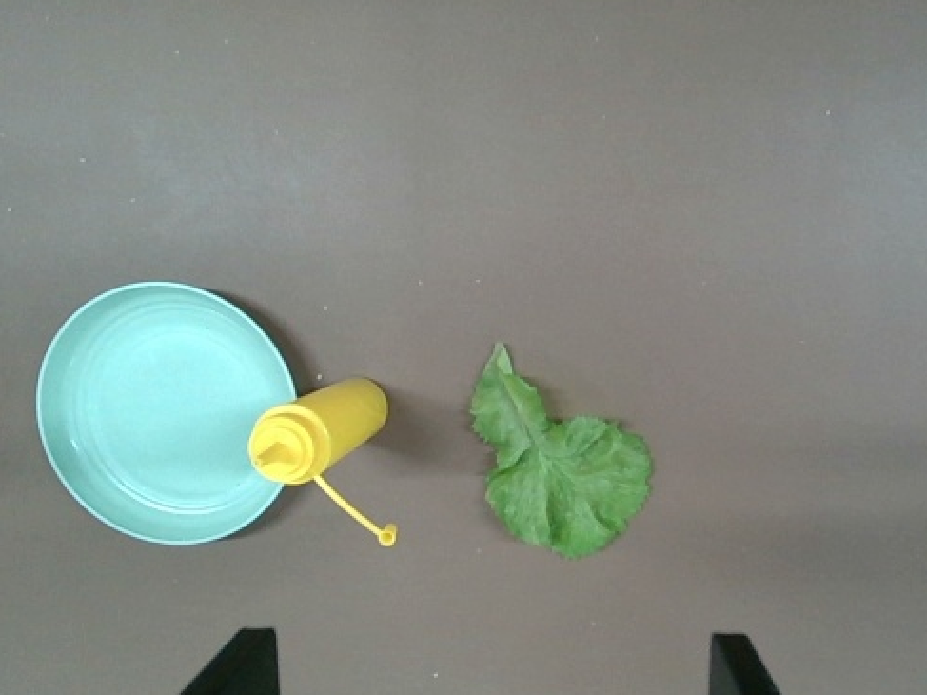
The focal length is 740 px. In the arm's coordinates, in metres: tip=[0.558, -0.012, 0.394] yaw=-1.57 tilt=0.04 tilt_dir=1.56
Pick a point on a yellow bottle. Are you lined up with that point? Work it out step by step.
Yellow bottle: pixel (301, 436)
Going straight down, the gripper lands at: (551, 401)
Offset right in the picture ~ -0.136 m
Offset up in the picture ~ 0.001 m
Picture right, in the arm's axes = (cos(yaw), sin(yaw)) = (cos(-1.57), sin(-1.57)) = (0.001, -1.000)
Picture up, in the arm's axes = (-sin(yaw), cos(yaw)) = (1.000, 0.001)
Move = offset right * picture right + offset up * picture up = -0.136 * (0.001, -1.000) + 0.001 * (1.000, 0.001) = (0.001, 0.136) m
New position = tip + move = (0.558, -0.012) + (0.001, 0.136) = (0.559, 0.124) m
Distance to move = sqrt(0.001**2 + 0.136**2) = 0.136 m
Lined up (within 0.02 m)? 0.136 >= 0.02, so no
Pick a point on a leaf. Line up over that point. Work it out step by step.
Leaf: pixel (568, 484)
Going straight down, the gripper lands at: (551, 401)
Offset right in the picture ~ 0.012 m
Offset up in the picture ~ -0.063 m
Picture right, in the arm's axes = (cos(yaw), sin(yaw)) = (cos(-1.57), sin(-1.57)) = (0.001, -1.000)
Picture up, in the arm's axes = (-sin(yaw), cos(yaw)) = (1.000, 0.001)
Move = offset right * picture right + offset up * picture up = 0.012 * (0.001, -1.000) + (-0.063) * (1.000, 0.001) = (-0.063, -0.012) m
New position = tip + move = (0.558, -0.012) + (-0.063, -0.012) = (0.495, -0.024) m
Distance to move = sqrt((-0.063)**2 + (-0.012)**2) = 0.064 m
Lined up before the move (within 0.02 m)? 0.064 >= 0.02, so no
